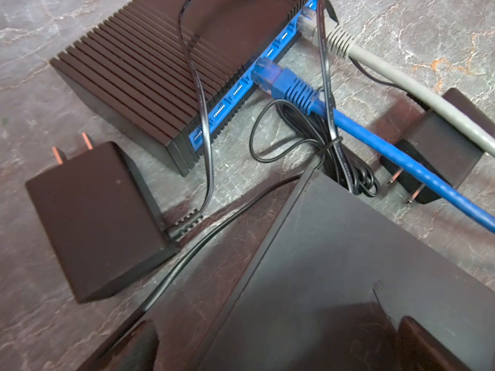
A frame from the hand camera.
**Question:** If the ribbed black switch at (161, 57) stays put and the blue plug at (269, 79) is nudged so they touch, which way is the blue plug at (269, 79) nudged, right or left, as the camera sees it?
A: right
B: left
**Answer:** B

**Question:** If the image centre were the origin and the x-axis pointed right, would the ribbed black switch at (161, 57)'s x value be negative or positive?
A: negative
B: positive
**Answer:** A

